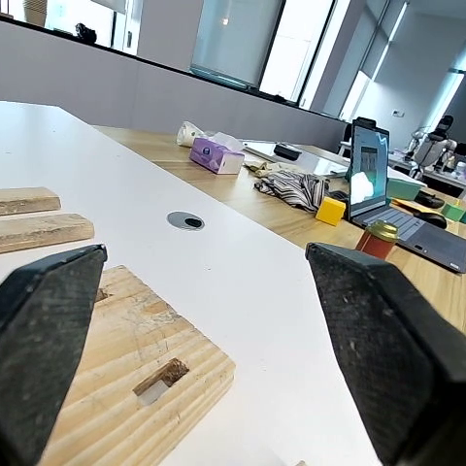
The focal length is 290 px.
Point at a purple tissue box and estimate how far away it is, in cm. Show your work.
Location: (208, 154)
Edges: (191, 148), (240, 167)
Size in the image = √((240 − 191)² + (167 − 148)²) = 53 px
True size ≈ 14.6 cm
Distance from the camera = focal length × true size / size in the image = 290 × 14.6 / 53 = 79.9 cm
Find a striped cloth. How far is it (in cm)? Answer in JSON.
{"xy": [300, 189], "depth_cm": 71.7}
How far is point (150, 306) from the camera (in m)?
0.231
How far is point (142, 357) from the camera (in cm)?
18.8
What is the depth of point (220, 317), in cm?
28.0
